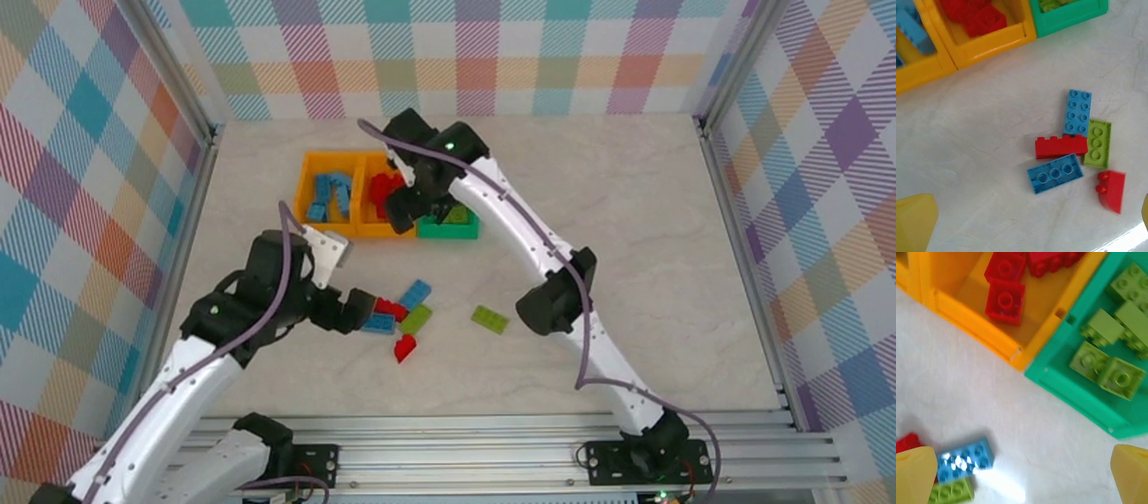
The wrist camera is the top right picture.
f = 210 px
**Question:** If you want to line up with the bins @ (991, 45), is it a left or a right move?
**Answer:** left

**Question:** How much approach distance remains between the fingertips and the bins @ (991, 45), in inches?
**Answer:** 9.1 in

